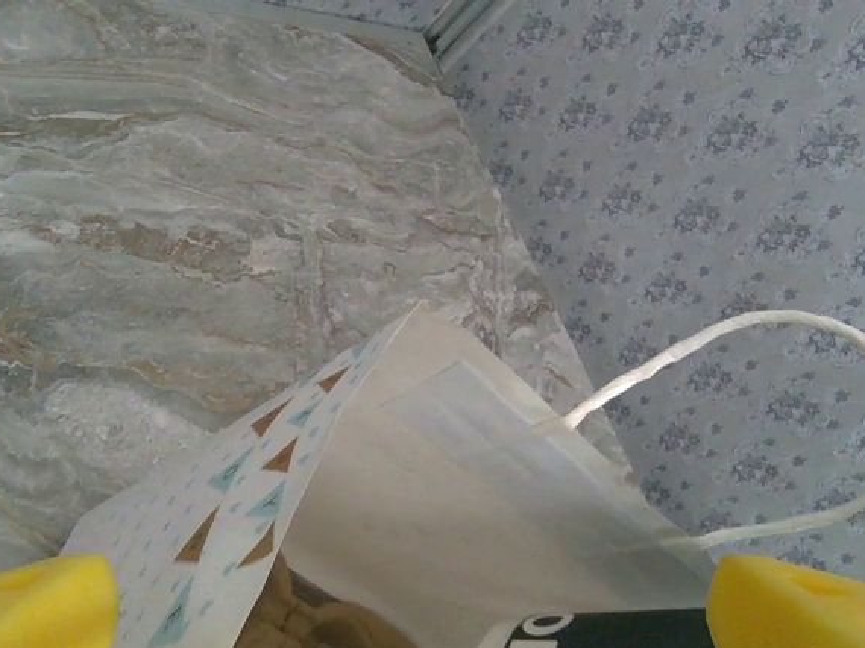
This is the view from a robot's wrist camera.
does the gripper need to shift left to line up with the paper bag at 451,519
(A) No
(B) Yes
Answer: A
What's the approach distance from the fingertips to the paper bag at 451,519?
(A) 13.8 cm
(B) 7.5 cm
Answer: A
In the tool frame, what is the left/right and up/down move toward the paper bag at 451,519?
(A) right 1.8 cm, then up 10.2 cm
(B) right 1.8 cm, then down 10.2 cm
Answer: B
